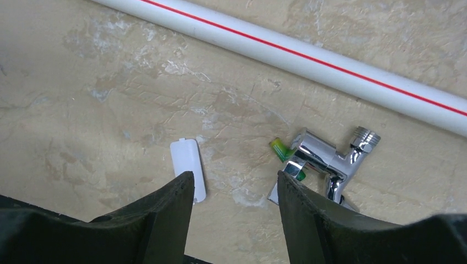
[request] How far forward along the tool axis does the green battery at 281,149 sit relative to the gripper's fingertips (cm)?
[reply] around 5.0 cm
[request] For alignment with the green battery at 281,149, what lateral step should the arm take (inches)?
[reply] right 1.6 in
